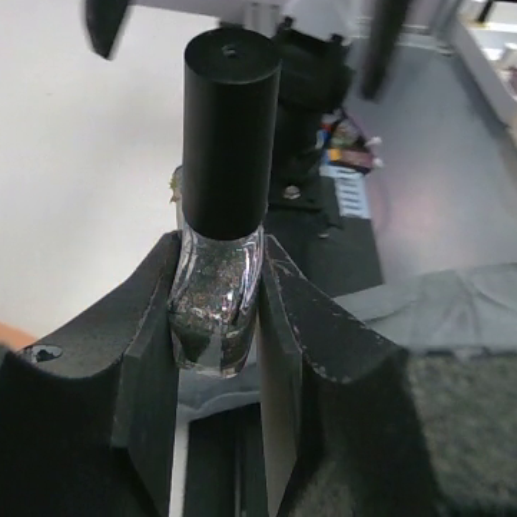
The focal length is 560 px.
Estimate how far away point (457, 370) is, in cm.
3.4
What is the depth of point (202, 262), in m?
0.109
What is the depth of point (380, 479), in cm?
4.6
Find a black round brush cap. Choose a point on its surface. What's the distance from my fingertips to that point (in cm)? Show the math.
Where the fingertips would meet: at (218, 247), depth ~ 14.9 cm
Black round brush cap: at (232, 62), depth ~ 8.3 cm
Forward = object depth - fingertip depth = 8.3 - 14.9 = -6.6 cm
Right of the fingertips ~ 0.3 cm
Down from the fingertips ~ -3.5 cm
Distance = sqrt(forward**2 + right**2 + down**2) = sqrt((-6.6)**2 + 0.3**2 + (-3.5)**2) = 7.5 cm
